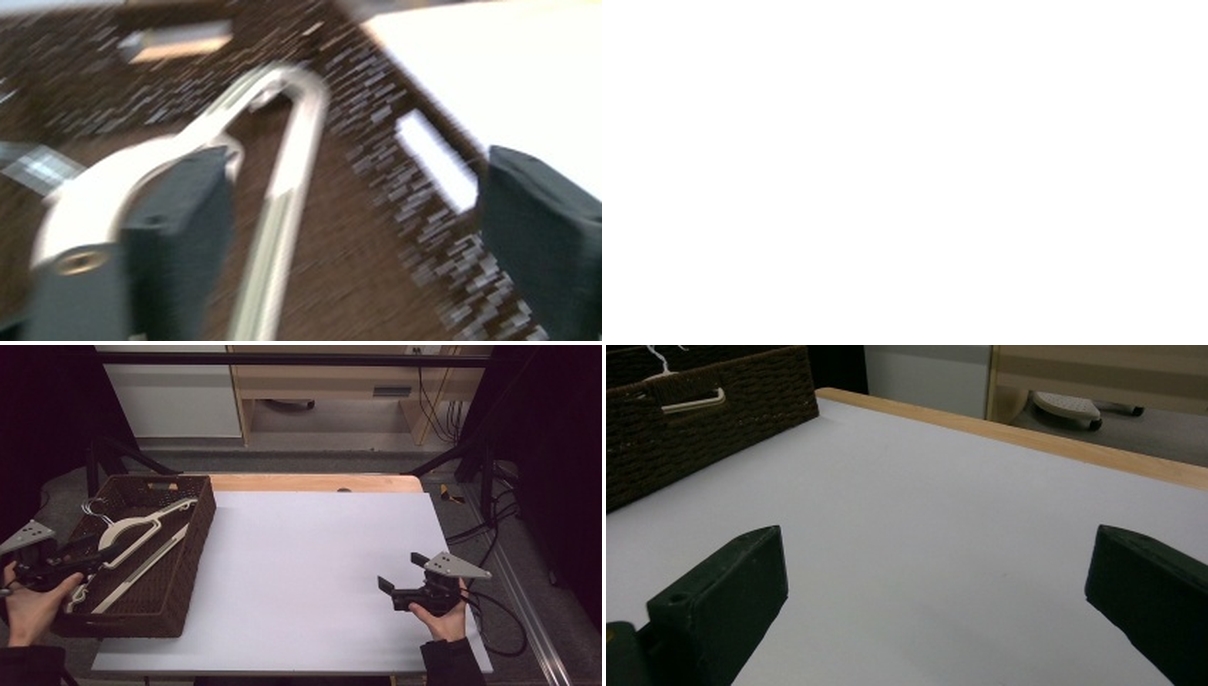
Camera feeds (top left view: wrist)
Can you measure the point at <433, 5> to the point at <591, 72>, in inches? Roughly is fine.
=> It's about 60 inches.
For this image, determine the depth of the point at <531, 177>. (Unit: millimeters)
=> Estimated at 83 millimeters.
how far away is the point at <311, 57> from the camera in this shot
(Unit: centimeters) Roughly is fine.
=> The depth is 39 centimeters.
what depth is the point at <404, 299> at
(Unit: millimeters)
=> It's roughly 279 millimeters from the lens.
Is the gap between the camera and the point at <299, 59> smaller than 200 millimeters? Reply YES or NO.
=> NO.
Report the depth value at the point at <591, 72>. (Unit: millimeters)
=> Approximately 491 millimeters.
